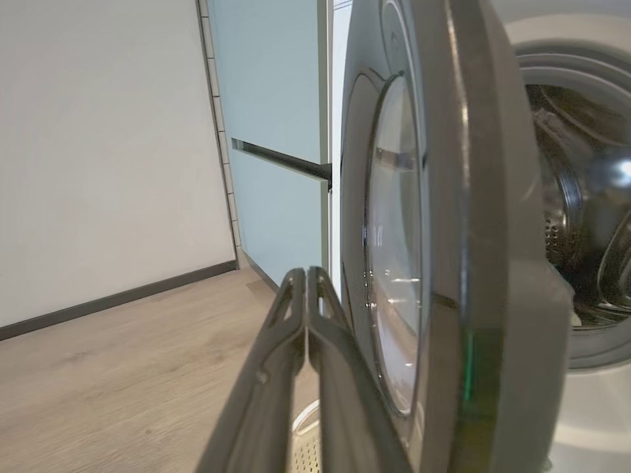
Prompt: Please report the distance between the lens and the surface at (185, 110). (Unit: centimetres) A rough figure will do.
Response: 99 centimetres

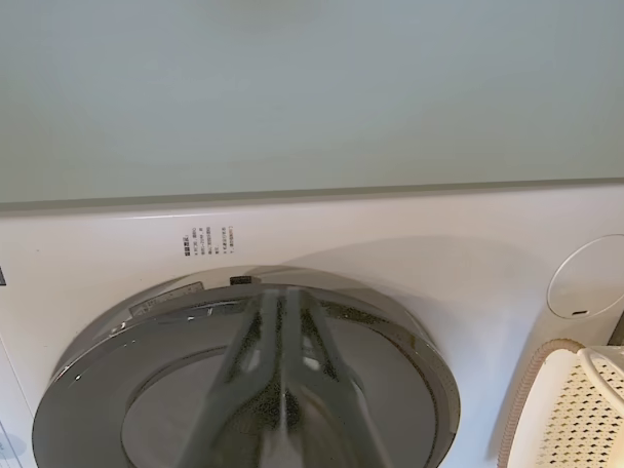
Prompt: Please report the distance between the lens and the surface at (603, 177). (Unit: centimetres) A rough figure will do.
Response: 49 centimetres

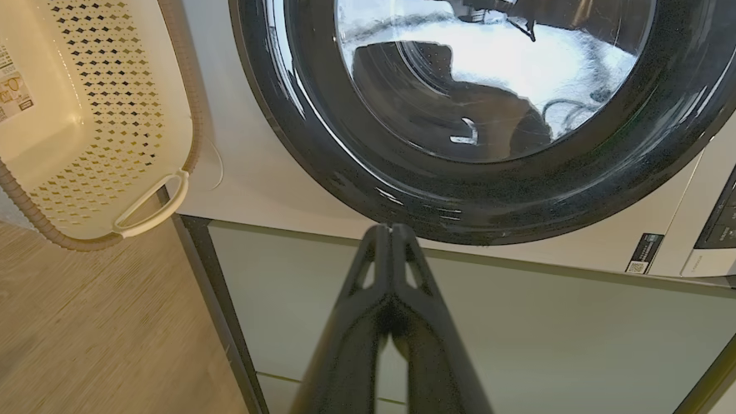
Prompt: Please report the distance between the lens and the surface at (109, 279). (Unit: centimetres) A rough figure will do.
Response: 60 centimetres

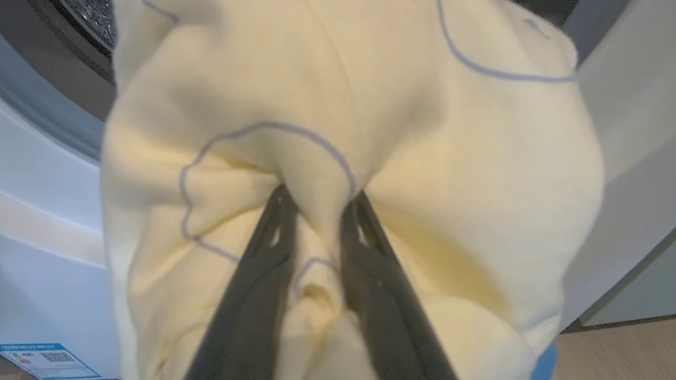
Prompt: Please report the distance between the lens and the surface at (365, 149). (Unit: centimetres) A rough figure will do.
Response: 9 centimetres

